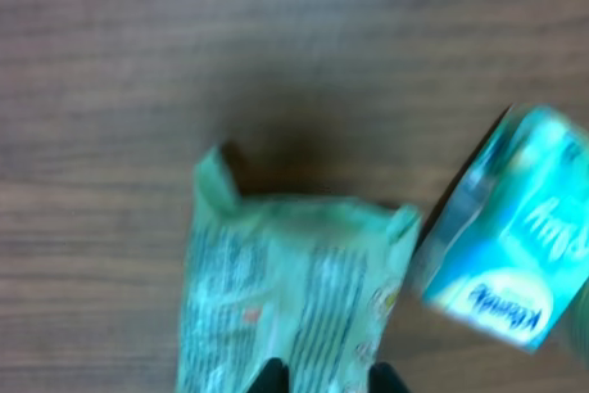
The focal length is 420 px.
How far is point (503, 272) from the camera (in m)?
0.136
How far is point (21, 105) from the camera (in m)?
0.131
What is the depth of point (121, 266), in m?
0.150
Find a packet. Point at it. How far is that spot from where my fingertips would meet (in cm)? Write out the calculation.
Where the fingertips would meet: at (340, 381), depth ≈ 9.5 cm
Packet: at (548, 193), depth ≈ 13.1 cm
Ahead = object depth - fingertip depth = 13.1 - 9.5 = 3.6 cm
Right of the fingertips ≈ 6.6 cm
Down from the fingertips ≈ -4.6 cm
Straight-line distance = √(ahead² + right² + down²) = √(3.6² + 6.6² + (-4.6)²) = 8.8 cm
